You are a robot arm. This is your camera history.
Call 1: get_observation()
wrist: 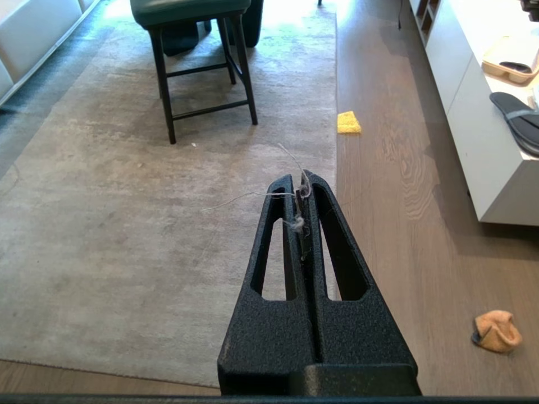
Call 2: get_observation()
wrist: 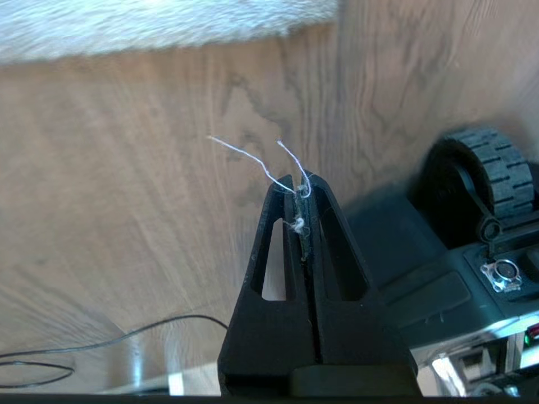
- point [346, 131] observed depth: 44.2 cm
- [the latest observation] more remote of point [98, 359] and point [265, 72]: Point [98, 359]
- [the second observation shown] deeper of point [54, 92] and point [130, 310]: Point [130, 310]
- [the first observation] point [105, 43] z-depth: 231.8 cm
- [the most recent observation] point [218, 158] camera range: 42.2 cm
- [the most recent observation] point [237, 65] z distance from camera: 33.3 cm
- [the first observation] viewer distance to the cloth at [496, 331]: 105.6 cm
